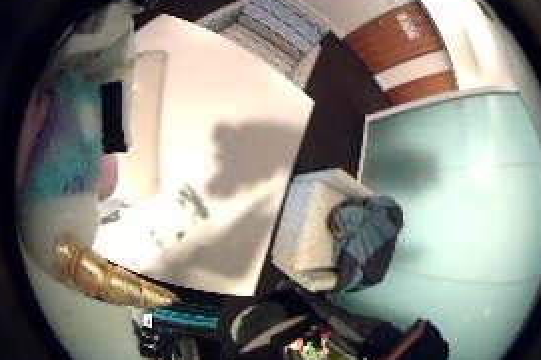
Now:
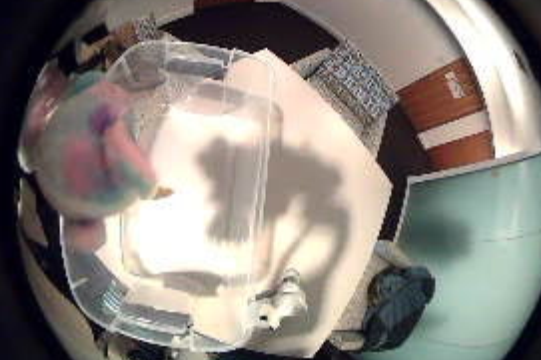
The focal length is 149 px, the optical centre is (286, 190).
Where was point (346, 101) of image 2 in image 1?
[270, 39]
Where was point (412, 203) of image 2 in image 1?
[372, 140]
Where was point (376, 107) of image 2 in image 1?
[305, 41]
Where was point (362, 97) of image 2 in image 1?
[288, 33]
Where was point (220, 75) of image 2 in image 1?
out of view
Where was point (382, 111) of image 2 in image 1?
[313, 45]
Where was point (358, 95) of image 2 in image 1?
[284, 32]
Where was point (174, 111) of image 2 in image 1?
out of view
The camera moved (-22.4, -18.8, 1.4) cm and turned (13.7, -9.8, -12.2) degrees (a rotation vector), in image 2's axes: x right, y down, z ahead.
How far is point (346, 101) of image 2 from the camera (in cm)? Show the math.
Match in image 1: (270, 39)
Lens distortion: too large to triangulate
Depth by eye: about 111.9 cm
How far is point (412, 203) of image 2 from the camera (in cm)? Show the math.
Match in image 1: (372, 140)
Lens distortion: too large to triangulate
Depth by eye: about 200.9 cm
